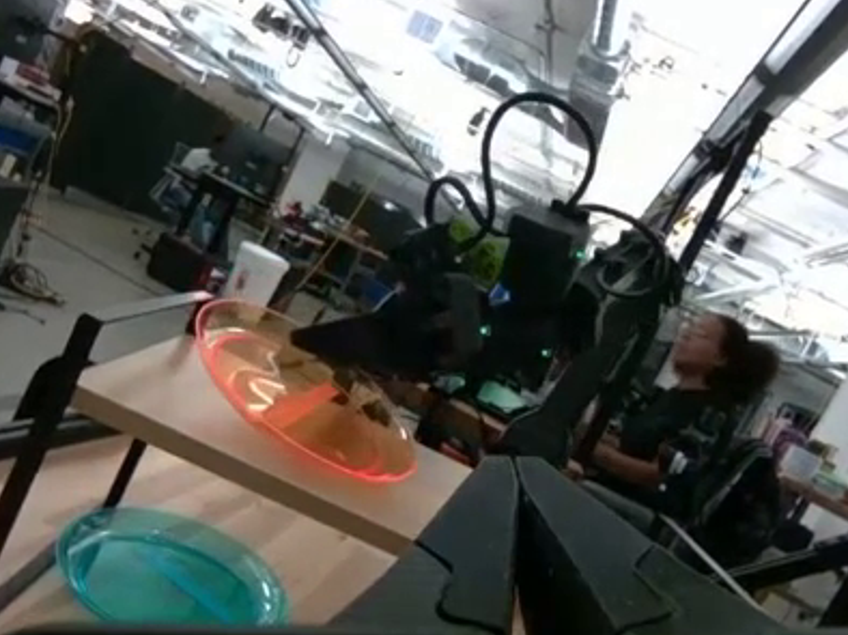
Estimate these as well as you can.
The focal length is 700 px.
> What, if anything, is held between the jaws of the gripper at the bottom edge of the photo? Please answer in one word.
Nothing
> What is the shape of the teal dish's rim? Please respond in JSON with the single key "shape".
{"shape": "round"}
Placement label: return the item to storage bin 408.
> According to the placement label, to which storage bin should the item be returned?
Storage bin 408
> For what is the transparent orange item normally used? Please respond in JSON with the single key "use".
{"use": "serving food"}
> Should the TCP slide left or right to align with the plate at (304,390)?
left
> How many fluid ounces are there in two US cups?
16 fluid ounces
